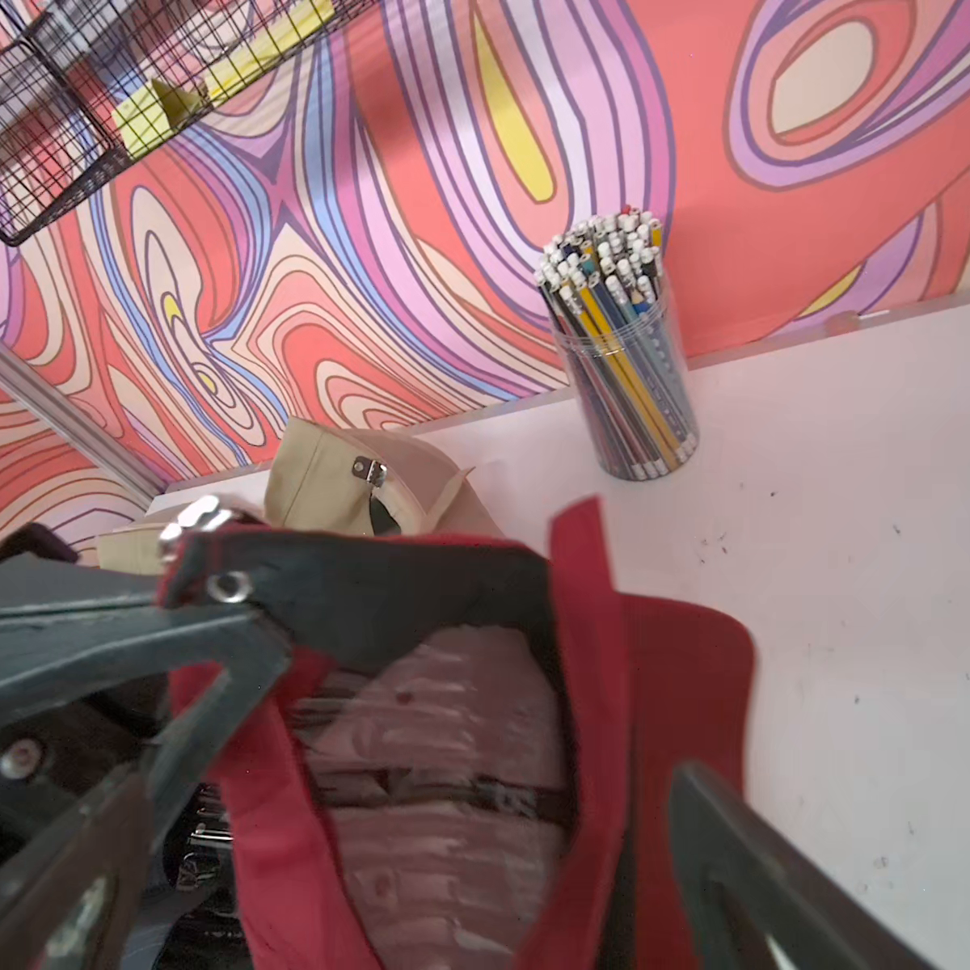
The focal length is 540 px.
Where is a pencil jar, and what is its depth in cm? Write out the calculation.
Location: (620, 352)
Edge pixels: (578, 399), (683, 377)
Apparent size = sqrt((683 - 578)^2 + (399 - 377)^2) = 107 px
Physical size ≈ 7.9 cm
Distance = focal length * physical size / apparent size = 540 * 7.9 / 107 = 39.9 cm
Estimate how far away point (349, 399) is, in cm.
70.3
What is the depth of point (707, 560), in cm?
40.5
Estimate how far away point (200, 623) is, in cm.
11.6
